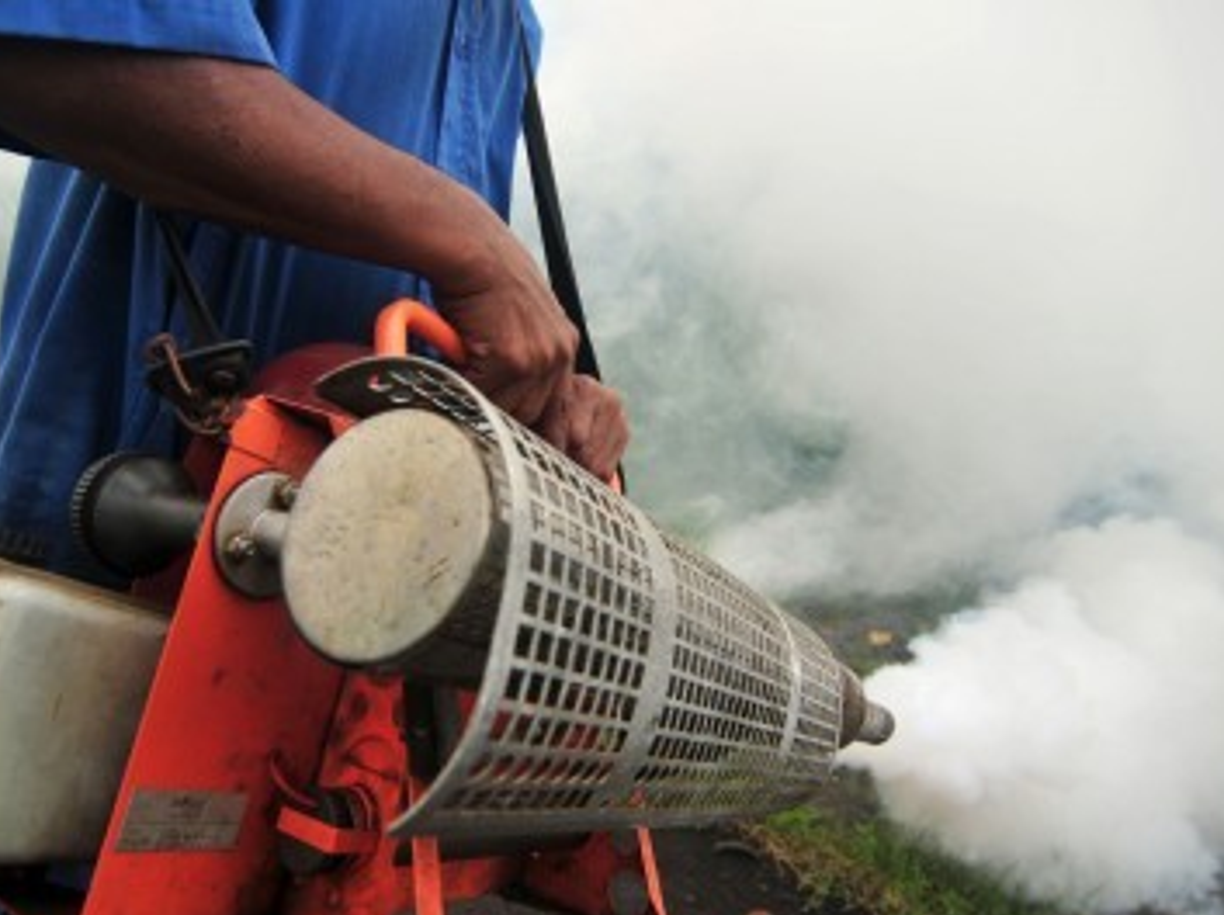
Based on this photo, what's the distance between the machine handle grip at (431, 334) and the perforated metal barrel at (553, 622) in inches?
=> 12.0 inches
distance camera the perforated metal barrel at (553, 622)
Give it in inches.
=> 21.4 inches
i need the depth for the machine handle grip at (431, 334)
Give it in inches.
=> 30.9 inches
